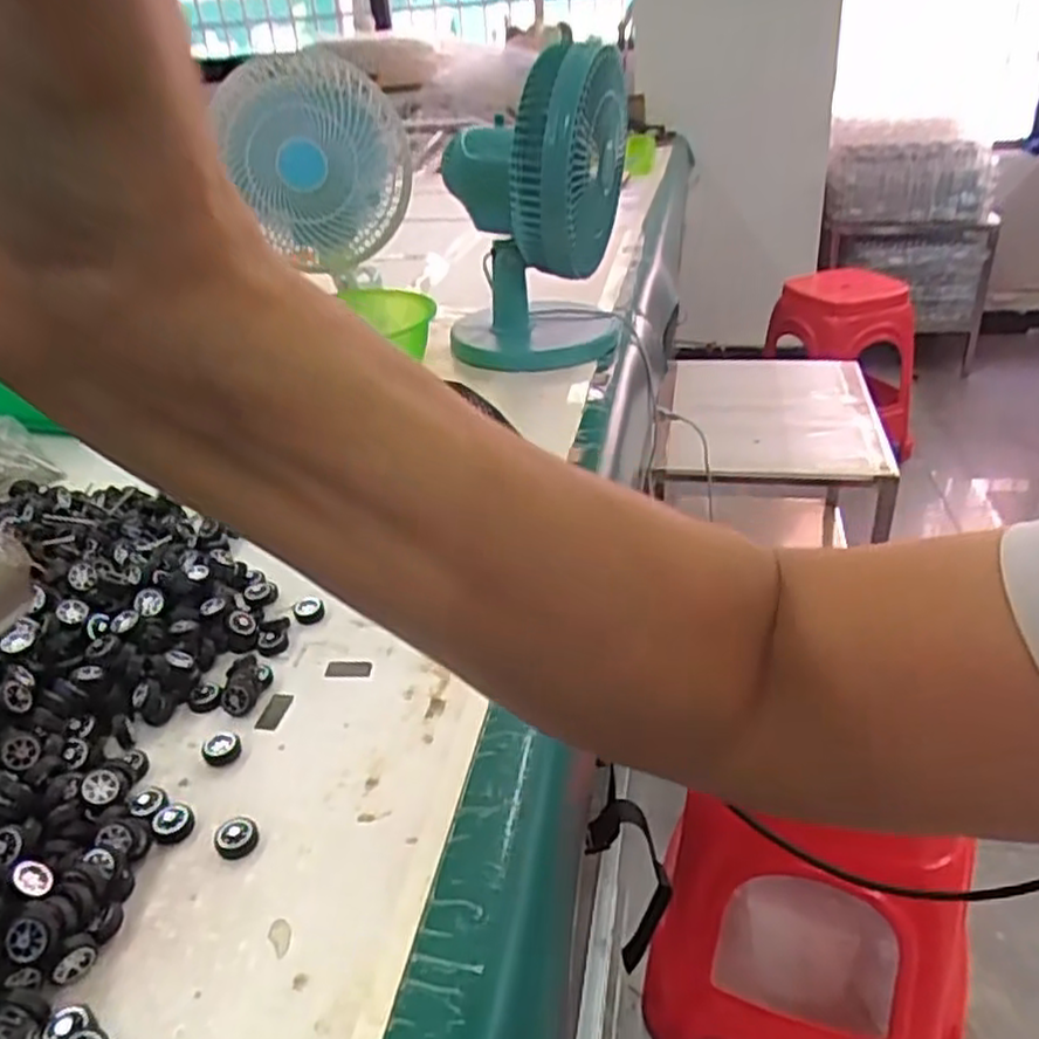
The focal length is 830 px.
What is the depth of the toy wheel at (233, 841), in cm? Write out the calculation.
Opposite edges: (213, 838), (259, 838)
Physical span ≈ 2.3 cm
Apparent span = 259 − 213 = 46 px
Depth = focal length × physical span / apparent span = 830 × 2.3 / 46 = 41.5 cm
